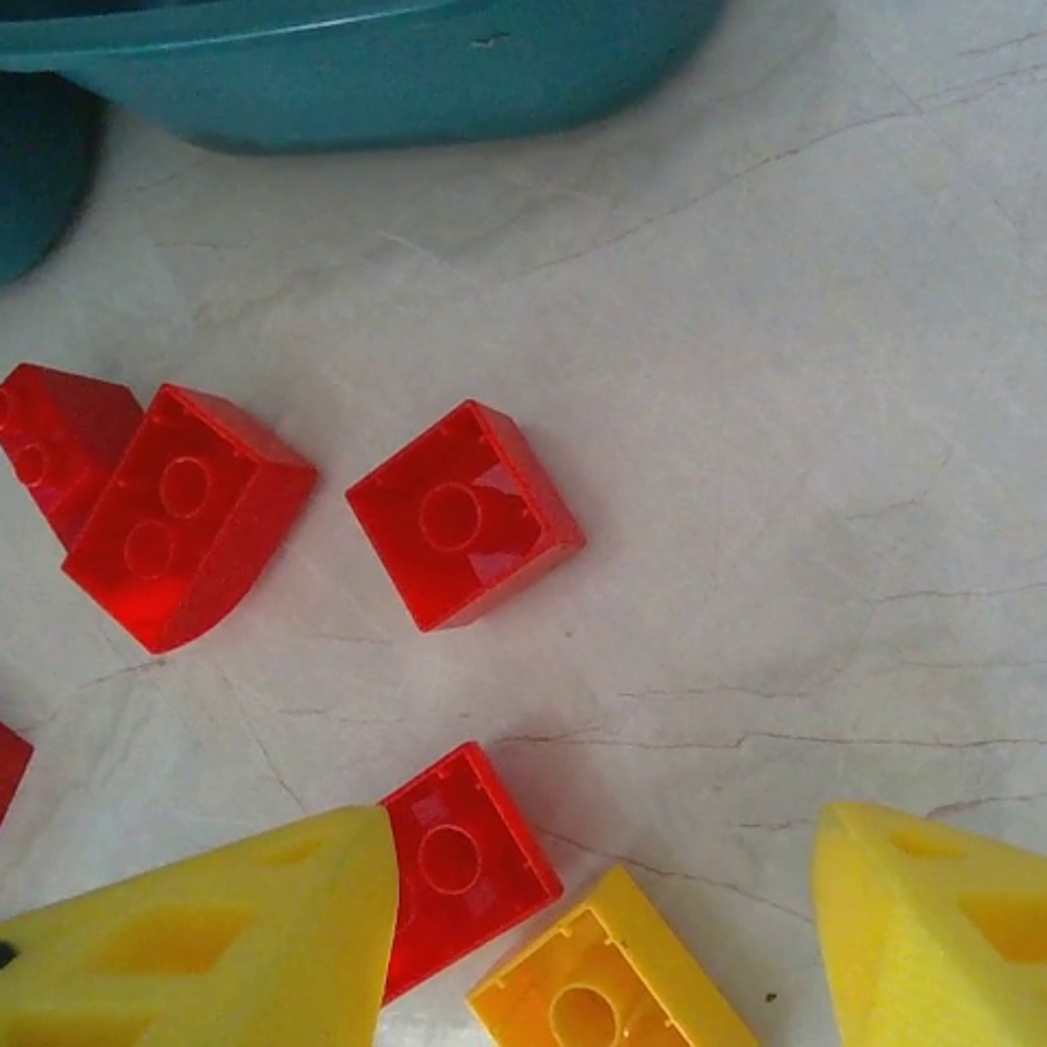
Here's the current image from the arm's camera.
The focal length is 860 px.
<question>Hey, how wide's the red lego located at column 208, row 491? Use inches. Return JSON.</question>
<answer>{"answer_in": 1.4}</answer>
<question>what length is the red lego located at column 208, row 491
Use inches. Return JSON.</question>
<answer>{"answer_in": 2.0}</answer>
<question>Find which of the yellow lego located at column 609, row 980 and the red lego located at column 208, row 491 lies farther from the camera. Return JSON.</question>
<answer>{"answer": "red lego"}</answer>
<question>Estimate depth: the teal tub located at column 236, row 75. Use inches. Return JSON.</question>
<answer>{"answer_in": 5.6}</answer>
